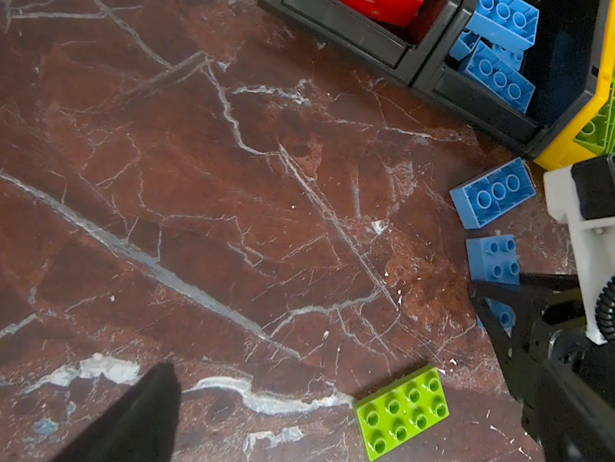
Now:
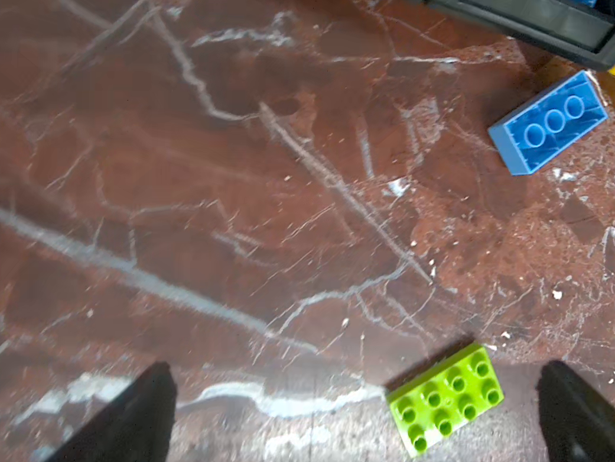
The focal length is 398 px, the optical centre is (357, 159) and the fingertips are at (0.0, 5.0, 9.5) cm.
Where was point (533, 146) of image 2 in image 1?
[482, 208]
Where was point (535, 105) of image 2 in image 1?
[485, 177]
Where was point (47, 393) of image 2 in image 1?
[60, 367]
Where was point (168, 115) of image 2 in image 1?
[206, 142]
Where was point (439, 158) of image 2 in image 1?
[411, 209]
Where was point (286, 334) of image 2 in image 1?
[276, 338]
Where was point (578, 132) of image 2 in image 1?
[515, 202]
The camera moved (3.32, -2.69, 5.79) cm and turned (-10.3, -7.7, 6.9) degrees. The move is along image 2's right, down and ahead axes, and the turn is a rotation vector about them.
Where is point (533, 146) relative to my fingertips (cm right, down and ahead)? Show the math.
In image 1: (482, 208)
Lens distortion: small, but non-square pixels can throw off triangulation
Depth ≈ 23.3 cm
Right of the camera = (x − centre x) × depth ÷ focal length = (533 − 357) × 23.3 ÷ 398 = 10.3 cm
Down from the camera = (y − centre y) × depth ÷ focal length = (146 − 159) × 23.3 ÷ 398 = -0.8 cm
Offset = (right, down, depth) − fingertips = (10.3, -0.8, 23.3) − (0.0, 5.0, 9.5) = (10.3, -5.8, 13.8) cm
Between the fingers? no
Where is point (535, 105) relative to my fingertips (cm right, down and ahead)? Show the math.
In image 1: (485, 177)
Lens distortion: small, but non-square pixels can throw off triangulation
Depth ≈ 23.2 cm
Right of the camera ≈ 10.4 cm
Down from the camera ≈ -2.9 cm
Offset = (right, down, depth) − fingertips = (10.4, -2.9, 23.2) − (0.0, 5.0, 9.5) = (10.4, -7.9, 13.7) cm
Between the fingers? no
